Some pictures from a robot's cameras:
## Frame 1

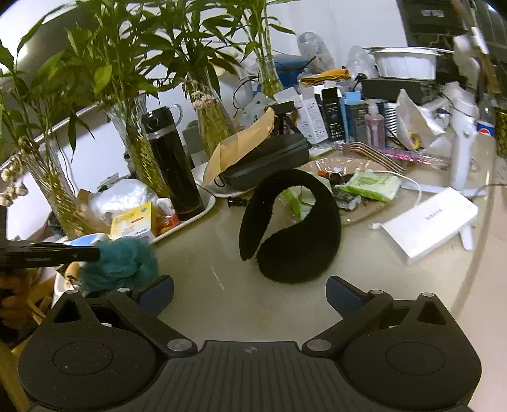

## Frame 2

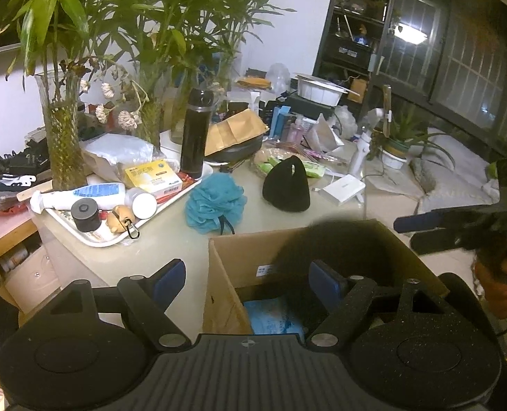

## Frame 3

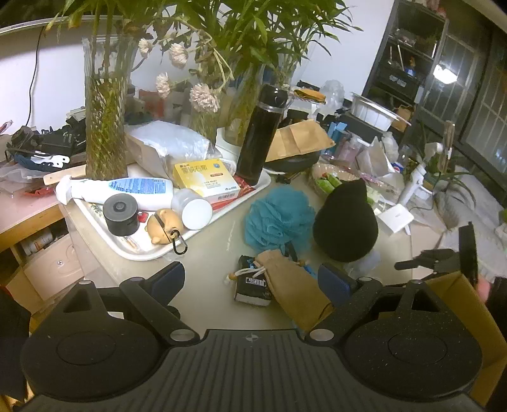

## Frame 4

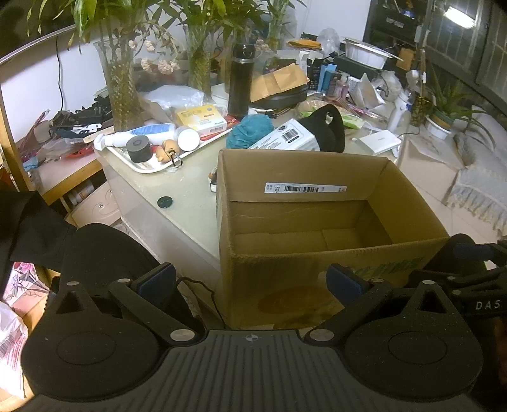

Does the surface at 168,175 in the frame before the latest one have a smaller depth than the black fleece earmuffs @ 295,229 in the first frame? no
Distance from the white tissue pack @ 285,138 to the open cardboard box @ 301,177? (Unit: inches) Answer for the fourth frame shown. about 5.9 inches
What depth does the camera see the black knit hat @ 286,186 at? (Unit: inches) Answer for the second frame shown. about 25.9 inches
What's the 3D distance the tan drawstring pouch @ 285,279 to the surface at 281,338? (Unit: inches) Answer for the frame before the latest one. about 10.5 inches
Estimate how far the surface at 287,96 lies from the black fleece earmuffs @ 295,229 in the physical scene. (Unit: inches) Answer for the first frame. about 17.9 inches
